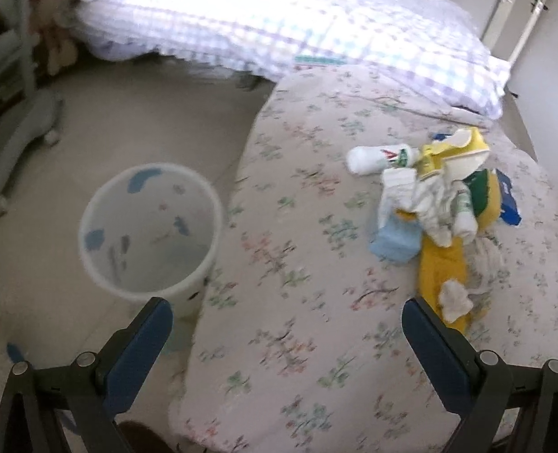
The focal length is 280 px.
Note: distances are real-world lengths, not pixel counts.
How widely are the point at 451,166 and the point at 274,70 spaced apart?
430 mm

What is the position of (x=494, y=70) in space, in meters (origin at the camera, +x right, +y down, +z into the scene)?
(0.424, -0.307, 0.358)

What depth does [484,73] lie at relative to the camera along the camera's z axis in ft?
1.149

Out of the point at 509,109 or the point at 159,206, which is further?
the point at 509,109

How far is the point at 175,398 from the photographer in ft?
0.782

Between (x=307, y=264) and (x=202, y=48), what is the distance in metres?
0.633

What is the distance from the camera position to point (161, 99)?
86.1 centimetres

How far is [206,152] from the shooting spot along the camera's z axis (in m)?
0.751

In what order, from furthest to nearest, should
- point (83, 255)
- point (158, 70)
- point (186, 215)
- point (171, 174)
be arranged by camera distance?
point (158, 70)
point (186, 215)
point (171, 174)
point (83, 255)

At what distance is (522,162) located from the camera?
43.8cm

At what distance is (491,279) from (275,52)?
0.580 metres

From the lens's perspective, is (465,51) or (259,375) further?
(465,51)

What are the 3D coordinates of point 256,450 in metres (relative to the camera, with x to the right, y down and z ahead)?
(-0.021, 0.188, 0.176)

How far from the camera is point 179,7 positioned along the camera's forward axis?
541 mm

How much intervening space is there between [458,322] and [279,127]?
338 mm

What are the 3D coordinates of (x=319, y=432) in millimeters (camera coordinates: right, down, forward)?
(33, 177, 188)

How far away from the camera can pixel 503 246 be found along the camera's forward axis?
1.030 feet

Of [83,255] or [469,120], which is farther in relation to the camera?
[469,120]

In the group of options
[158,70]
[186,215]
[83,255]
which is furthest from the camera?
[158,70]

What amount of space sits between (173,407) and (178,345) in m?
0.160

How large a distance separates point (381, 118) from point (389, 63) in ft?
0.391

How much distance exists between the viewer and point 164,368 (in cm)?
46.1

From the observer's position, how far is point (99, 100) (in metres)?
0.840
